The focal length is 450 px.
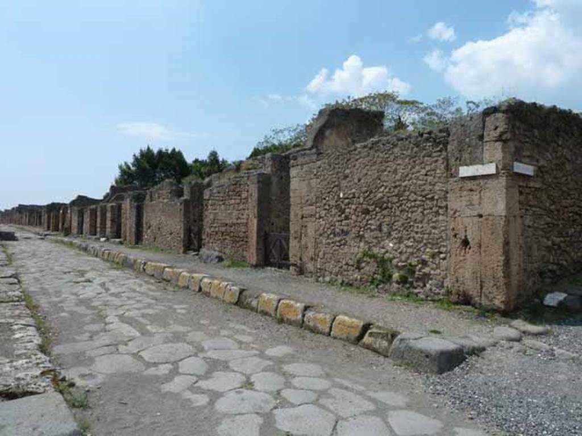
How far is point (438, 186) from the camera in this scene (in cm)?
653

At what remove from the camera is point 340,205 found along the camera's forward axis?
8.41 metres

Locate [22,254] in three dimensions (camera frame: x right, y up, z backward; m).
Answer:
(-9.00, -1.21, -14.98)

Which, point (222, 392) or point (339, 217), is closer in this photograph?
point (222, 392)

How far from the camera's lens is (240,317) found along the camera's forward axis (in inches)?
243

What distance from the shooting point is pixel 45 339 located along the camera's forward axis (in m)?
4.68

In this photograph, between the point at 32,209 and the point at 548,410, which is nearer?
the point at 548,410

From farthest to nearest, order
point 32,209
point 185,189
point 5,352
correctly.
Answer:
1. point 32,209
2. point 185,189
3. point 5,352

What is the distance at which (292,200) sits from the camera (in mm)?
9695

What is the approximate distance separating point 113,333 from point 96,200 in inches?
1142

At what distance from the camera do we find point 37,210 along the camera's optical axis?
43.9m

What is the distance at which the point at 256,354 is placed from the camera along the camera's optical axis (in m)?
4.36

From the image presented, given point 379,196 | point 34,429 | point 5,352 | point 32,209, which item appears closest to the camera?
point 34,429

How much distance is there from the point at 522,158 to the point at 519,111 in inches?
24.3

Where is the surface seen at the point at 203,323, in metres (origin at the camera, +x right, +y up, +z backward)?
(-1.12, -1.35, -5.71)

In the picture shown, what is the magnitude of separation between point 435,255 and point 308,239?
3.20 m

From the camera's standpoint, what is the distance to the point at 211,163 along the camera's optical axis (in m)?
44.1

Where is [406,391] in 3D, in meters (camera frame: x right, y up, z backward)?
(0.90, -1.36, -3.50)

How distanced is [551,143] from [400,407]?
5.10 m

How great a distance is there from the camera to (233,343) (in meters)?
4.73

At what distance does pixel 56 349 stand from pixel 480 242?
514 centimetres

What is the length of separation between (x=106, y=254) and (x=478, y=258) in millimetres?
11324
